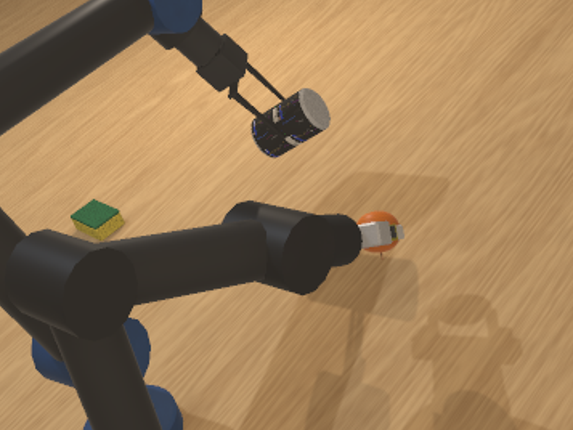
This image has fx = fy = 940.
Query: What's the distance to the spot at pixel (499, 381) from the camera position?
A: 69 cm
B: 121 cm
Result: B
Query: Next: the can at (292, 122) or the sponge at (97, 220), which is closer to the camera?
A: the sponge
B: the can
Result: B
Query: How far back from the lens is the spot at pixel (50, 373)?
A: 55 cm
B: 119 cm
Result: B
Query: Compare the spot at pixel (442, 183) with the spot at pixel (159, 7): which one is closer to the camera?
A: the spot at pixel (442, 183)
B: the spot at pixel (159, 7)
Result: B
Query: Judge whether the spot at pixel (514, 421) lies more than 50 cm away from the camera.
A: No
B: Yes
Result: B
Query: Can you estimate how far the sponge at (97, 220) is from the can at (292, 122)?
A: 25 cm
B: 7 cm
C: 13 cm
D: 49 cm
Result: D
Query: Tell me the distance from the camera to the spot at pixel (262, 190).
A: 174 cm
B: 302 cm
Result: A
